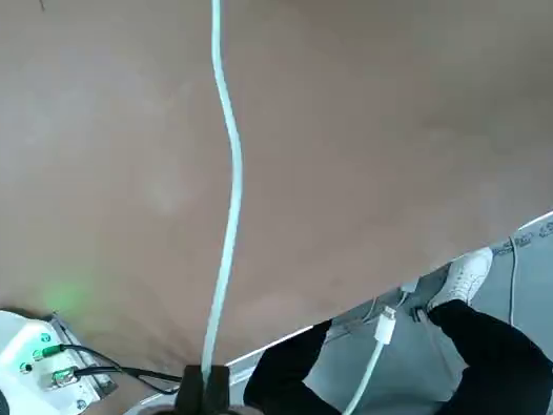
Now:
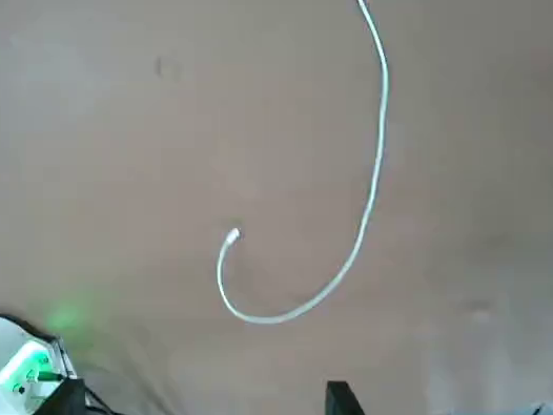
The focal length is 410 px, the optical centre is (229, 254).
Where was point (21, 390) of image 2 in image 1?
[28, 367]
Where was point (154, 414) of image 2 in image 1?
[166, 362]
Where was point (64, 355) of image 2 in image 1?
[66, 331]
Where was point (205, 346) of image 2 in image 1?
[186, 270]
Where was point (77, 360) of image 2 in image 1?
[80, 333]
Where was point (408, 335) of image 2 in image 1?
[375, 180]
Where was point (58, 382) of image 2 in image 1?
[63, 354]
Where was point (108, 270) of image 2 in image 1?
[71, 225]
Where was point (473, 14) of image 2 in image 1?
out of view
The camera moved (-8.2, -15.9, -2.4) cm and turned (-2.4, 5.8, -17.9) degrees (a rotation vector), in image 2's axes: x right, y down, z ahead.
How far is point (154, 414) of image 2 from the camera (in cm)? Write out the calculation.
Match in image 1: (166, 362)
Lens distortion: small
Without the rotation = (166, 362) rotated by (2.4, -5.8, 17.9) degrees = (96, 315)
Parallax in y = 315 - 414 = -99 px
Pixels from centre = 315 - 254 = 61 px
Depth = (focal length · move down - pixels from centre · move ahead) / parallax = (410 · (-15.9) - 61 · (-2.4)) / (-99) = (-6519 - (-146.4)) / (-99) = -6372.6 / (-99) = 64.4 cm
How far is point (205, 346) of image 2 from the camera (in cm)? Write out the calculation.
Match in image 1: (186, 270)
Lens distortion: small
Without the rotation = (186, 270) rotated by (2.4, -5.8, 17.9) degrees = (144, 232)
Parallax in y = 232 - 346 = -114 px
Pixels from centre = 232 - 254 = -22 px
Depth = (focal length · move down - pixels from centre · move ahead) / parallax = (410 · (-15.9) - (-22) · (-2.4)) / (-114) = (-6519 - 52.8) / (-114) = -6571.8 / (-114) = 57.6 cm
